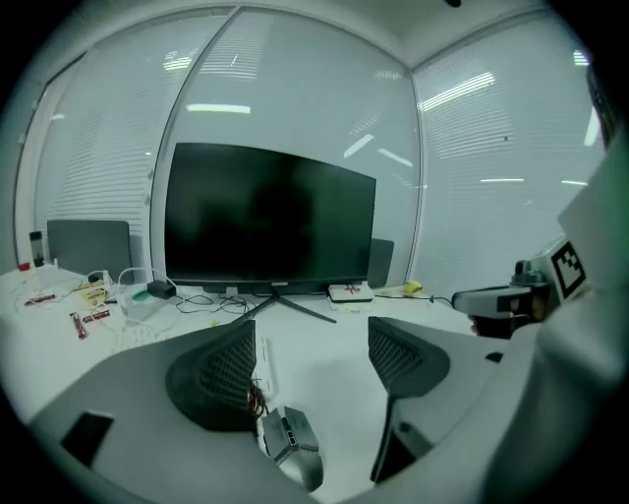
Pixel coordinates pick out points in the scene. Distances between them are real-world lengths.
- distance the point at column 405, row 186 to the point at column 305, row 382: 932 mm
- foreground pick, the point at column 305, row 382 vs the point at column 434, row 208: The point at column 305, row 382
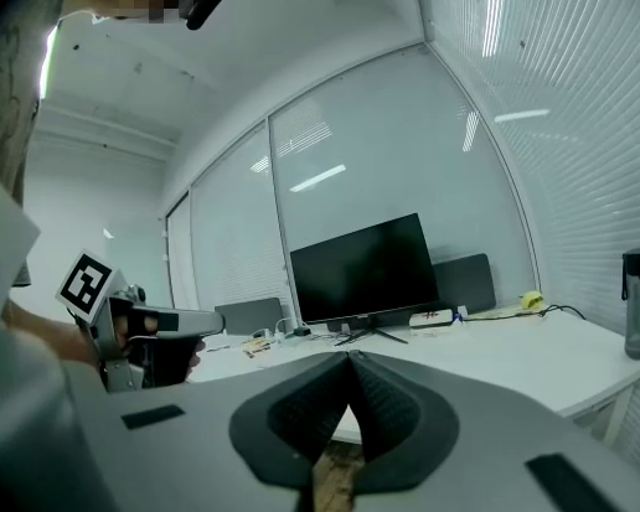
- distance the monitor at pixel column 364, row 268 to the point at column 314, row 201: 536 mm
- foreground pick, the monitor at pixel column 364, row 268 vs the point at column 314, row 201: The monitor at pixel column 364, row 268
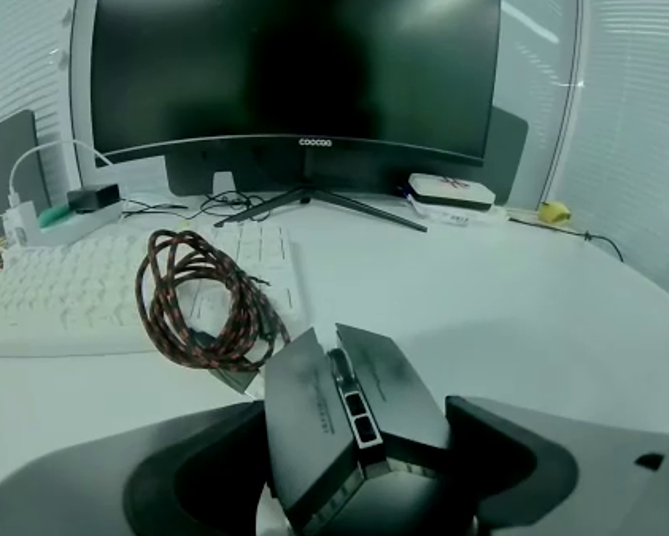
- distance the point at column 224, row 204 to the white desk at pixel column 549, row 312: 486 mm
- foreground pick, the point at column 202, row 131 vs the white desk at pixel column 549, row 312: The white desk at pixel column 549, row 312
